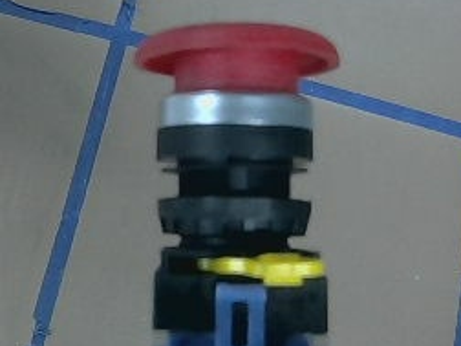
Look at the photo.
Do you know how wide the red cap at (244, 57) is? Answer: 12 millimetres or so.
